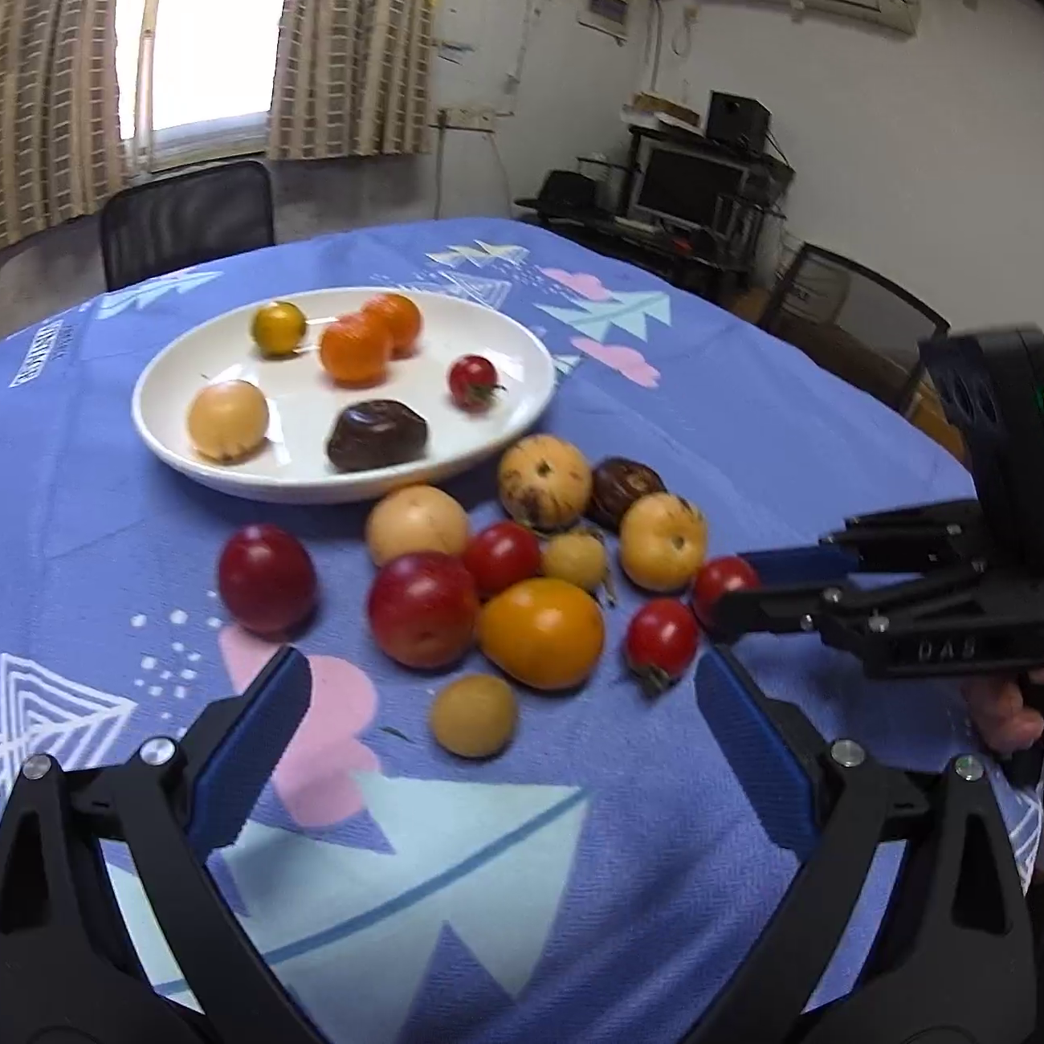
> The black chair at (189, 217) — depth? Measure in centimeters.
79.9 centimeters
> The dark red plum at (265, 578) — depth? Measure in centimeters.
15.5 centimeters
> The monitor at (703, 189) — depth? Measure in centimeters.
135.9 centimeters
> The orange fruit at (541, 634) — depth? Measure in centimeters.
15.1 centimeters
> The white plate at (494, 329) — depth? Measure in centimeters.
33.8 centimeters
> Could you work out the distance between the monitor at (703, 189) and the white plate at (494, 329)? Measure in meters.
1.592 meters
